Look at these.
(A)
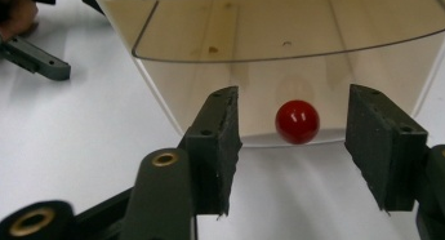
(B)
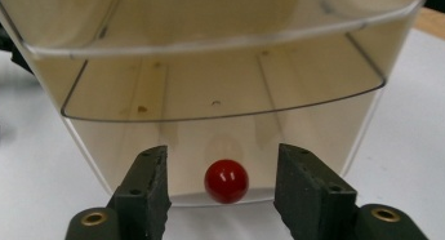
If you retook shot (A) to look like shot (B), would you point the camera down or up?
up
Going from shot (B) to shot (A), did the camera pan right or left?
left
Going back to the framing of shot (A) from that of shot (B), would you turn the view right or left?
left
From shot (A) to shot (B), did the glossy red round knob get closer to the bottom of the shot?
yes
